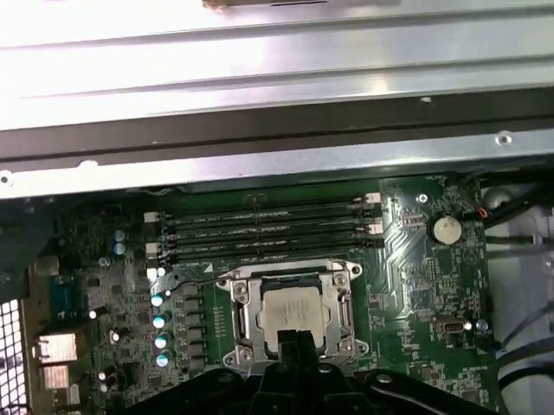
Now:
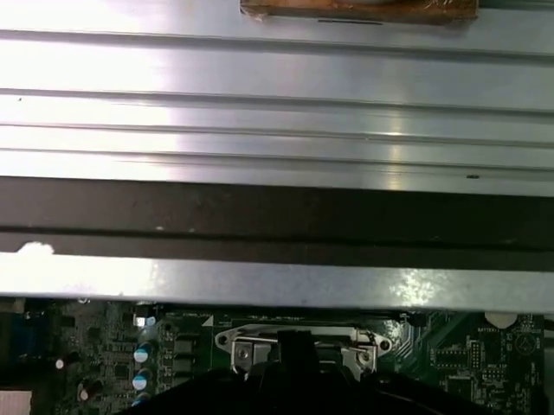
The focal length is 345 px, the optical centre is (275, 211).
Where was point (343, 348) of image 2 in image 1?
[321, 275]
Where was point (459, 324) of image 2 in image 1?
[415, 245]
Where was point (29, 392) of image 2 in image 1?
[73, 336]
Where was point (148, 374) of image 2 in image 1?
[165, 316]
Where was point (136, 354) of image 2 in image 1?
[153, 300]
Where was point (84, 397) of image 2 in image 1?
[116, 338]
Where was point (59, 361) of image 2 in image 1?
[92, 313]
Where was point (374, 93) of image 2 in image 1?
[327, 63]
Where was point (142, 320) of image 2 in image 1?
[154, 271]
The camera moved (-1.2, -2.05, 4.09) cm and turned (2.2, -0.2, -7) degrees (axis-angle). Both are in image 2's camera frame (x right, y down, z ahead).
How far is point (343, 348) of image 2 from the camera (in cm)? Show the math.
In image 1: (321, 275)
Lens distortion: small
Without the rotation = (321, 275) rotated by (-2.2, 0.2, 7) degrees = (314, 294)
Disparity in y = 294 - 348 = -54 px
Pixels from centre = 294 - 211 = 83 px
Depth = (focal length * move down - pixels from centre * move ahead) / disparity = (345 * (-2.05) - 83 * 4.09) / (-54) = (-707.25 - 339.47) / (-54) = -1046.72 / (-54) = 19.4 cm
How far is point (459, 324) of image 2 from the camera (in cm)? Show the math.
In image 1: (415, 245)
Lens distortion: small
Without the rotation = (415, 245) rotated by (-2.2, 0.2, 7) degrees = (411, 275)
Disparity in y = 275 - 324 = -49 px
Pixels from centre = 275 - 211 = 64 px
Depth = (focal length * move down - pixels from centre * move ahead) / disparity = (345 * (-2.05) - 64 * 4.09) / (-49) = (-707.25 - 261.76) / (-49) = -969.01 / (-49) = 19.8 cm
